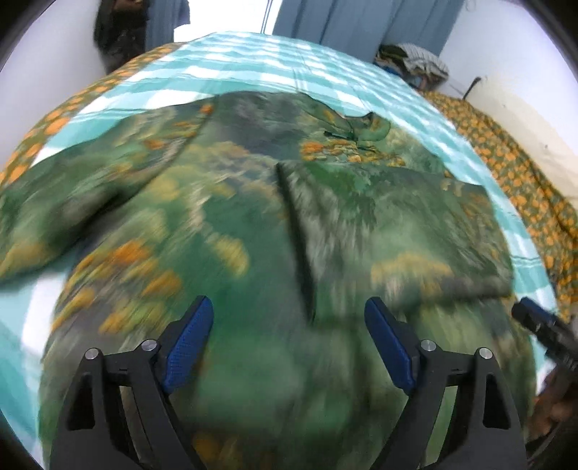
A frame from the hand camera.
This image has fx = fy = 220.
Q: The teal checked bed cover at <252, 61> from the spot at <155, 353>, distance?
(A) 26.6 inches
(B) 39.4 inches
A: (A) 26.6 inches
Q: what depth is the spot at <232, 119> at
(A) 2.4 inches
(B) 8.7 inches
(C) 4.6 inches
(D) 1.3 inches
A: (B) 8.7 inches
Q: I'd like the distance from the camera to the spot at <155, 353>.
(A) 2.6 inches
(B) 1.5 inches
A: (A) 2.6 inches
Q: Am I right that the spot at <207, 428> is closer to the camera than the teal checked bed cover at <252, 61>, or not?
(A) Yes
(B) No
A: (A) Yes
